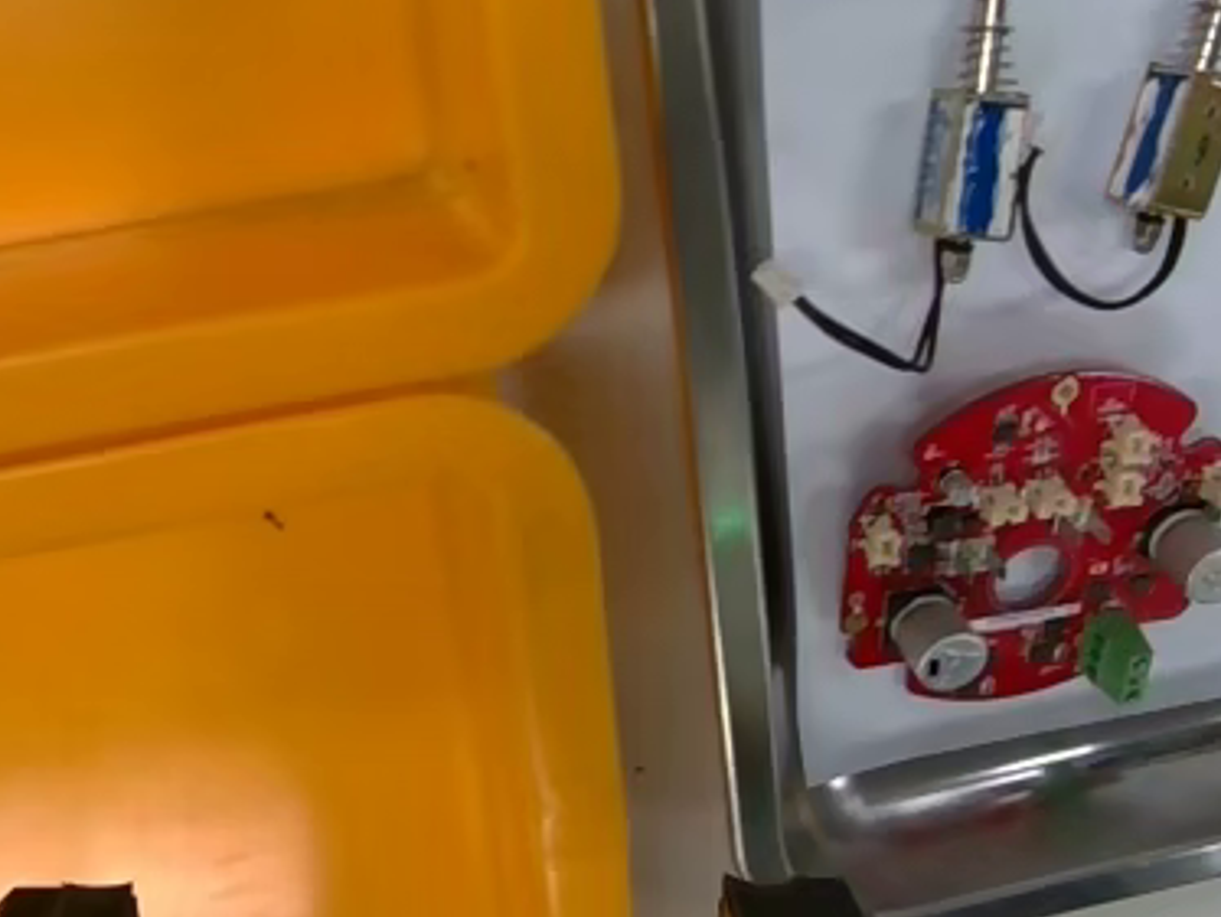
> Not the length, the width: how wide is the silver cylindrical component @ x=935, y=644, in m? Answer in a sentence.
The silver cylindrical component @ x=935, y=644 measures 0.020 m across.
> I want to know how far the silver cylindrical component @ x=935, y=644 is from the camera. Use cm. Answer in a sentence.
The silver cylindrical component @ x=935, y=644 has a depth from the camera of 27.8 cm.
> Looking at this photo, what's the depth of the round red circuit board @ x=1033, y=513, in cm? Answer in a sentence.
The round red circuit board @ x=1033, y=513 appears at a camera distance of 28.0 cm.
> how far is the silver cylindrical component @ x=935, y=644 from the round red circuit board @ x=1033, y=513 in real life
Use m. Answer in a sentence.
In the real scene, the round red circuit board @ x=1033, y=513 and the silver cylindrical component @ x=935, y=644 are separated by 0.036 m, point to point.
